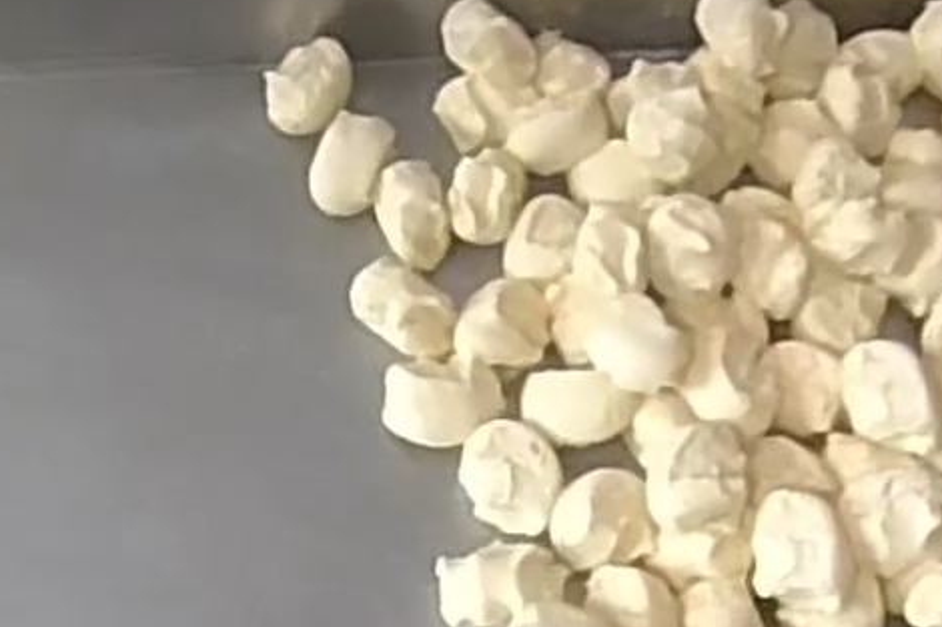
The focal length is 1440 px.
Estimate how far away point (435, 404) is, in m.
0.740
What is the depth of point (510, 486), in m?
0.722
